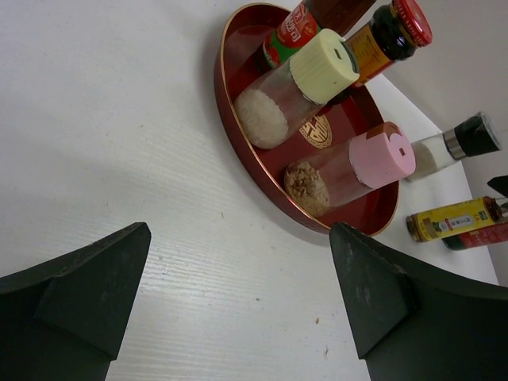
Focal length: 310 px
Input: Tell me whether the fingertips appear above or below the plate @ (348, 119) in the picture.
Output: below
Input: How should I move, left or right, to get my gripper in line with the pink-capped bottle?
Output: right
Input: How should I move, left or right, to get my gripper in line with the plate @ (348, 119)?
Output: right
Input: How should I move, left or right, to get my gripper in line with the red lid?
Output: right
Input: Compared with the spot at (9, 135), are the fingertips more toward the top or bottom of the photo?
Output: bottom
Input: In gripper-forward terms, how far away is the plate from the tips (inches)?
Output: 11.4 inches
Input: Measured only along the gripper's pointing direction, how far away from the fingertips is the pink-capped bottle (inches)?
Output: 4.0 inches
